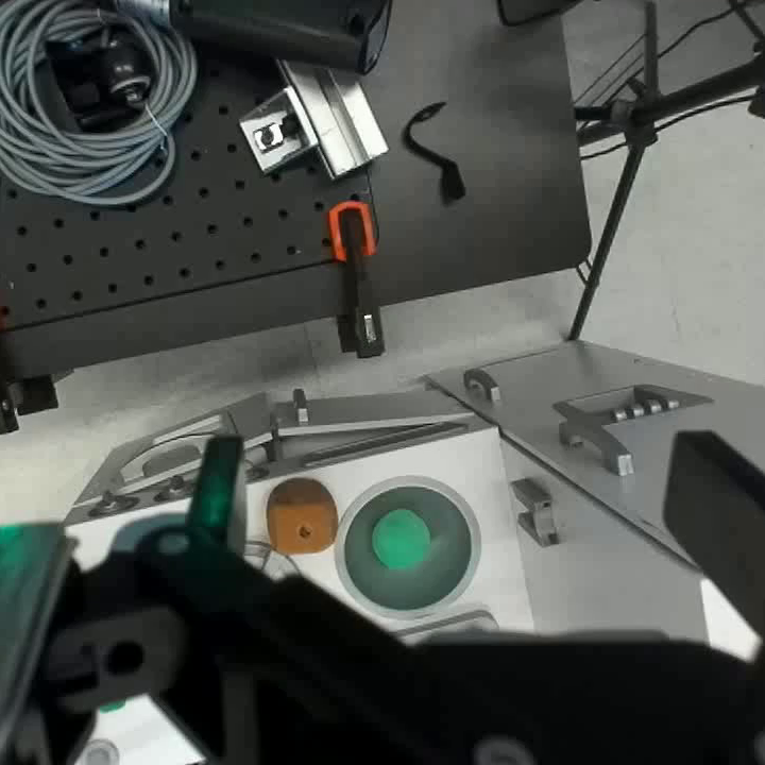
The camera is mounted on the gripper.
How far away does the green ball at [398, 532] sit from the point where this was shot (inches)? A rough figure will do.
34 inches
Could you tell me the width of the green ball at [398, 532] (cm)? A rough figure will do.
7 centimeters
